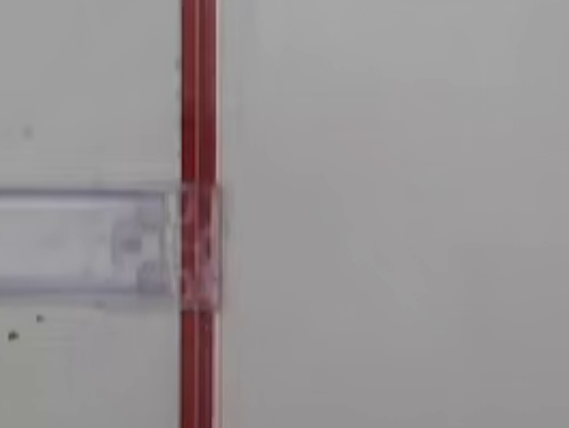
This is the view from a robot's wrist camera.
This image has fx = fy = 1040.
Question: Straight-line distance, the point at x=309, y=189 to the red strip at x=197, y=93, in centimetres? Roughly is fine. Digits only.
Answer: 4

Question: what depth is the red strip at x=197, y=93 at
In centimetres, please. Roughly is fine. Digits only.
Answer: 31

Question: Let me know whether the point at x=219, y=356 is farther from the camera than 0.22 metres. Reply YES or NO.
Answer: YES.

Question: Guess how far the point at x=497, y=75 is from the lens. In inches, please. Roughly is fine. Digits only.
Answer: 12

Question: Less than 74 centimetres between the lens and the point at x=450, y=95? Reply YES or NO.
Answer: YES.

